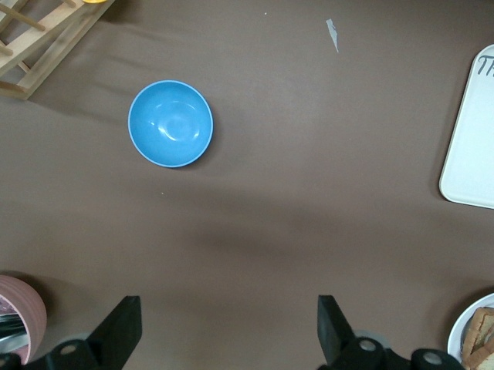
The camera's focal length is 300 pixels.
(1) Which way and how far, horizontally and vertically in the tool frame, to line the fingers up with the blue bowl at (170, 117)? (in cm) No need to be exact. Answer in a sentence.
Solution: The gripper should go 12 cm left and 15 cm up.
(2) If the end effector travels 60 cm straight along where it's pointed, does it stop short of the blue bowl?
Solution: No.
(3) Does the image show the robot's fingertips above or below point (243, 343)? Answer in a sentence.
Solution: In the image, the robot's fingertips are above point (243, 343).
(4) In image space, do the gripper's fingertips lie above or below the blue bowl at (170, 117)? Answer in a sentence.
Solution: The gripper's fingertips appear below the blue bowl at (170, 117) in the camera image.
